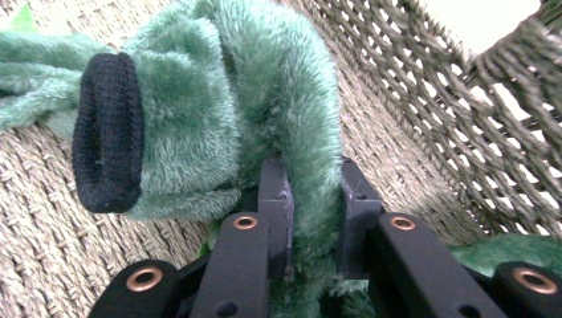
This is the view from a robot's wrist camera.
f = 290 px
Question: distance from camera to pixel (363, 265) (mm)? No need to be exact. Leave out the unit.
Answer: 79

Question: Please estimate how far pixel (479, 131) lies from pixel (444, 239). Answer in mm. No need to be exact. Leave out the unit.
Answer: 67

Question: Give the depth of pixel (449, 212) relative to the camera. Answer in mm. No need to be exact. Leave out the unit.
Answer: 173

